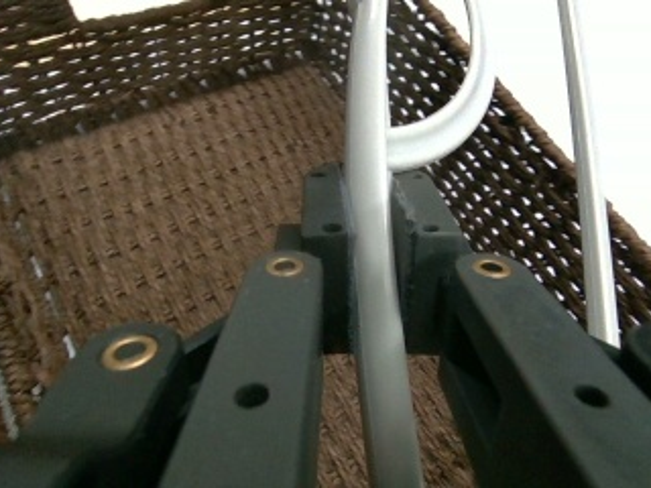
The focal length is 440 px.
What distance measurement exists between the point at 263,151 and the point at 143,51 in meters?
0.10

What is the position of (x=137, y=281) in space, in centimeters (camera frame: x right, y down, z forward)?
(-11.0, 2.2, 26.2)

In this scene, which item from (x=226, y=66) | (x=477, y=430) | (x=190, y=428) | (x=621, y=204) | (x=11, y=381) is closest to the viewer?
(x=190, y=428)

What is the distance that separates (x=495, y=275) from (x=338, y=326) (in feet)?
0.11

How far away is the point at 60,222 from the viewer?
270 mm

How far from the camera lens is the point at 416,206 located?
0.10 metres

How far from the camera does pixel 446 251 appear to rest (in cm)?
8.7

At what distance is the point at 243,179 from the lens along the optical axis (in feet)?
1.02

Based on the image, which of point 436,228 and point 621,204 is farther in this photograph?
point 621,204

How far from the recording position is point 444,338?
3.43 inches

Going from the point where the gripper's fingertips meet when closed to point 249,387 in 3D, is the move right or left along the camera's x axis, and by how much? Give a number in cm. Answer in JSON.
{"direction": "left", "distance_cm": 1.7}

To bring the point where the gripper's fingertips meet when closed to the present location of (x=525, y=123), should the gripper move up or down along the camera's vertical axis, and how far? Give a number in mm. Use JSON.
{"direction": "up", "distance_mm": 58}

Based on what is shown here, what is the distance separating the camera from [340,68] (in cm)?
35.2

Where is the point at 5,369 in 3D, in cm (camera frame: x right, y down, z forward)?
(-12.5, 4.9, 17.5)

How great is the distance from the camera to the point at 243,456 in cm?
4.7

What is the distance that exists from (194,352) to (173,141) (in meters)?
0.27

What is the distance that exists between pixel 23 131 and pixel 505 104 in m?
0.30

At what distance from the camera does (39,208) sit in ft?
0.89

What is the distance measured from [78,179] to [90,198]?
0.63 inches

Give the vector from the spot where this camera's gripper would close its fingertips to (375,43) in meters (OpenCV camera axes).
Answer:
(0.005, -0.048, 0.007)

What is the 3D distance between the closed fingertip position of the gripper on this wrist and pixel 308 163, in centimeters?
22.9

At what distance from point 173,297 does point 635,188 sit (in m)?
0.40

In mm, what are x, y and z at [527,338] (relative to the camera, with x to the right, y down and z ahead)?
(29, 14, 62)

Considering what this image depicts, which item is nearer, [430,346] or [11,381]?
[430,346]

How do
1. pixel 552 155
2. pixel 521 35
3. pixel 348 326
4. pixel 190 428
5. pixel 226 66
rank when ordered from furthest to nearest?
1. pixel 521 35
2. pixel 226 66
3. pixel 552 155
4. pixel 348 326
5. pixel 190 428

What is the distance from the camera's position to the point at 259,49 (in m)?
0.35

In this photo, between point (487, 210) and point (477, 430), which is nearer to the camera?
point (477, 430)
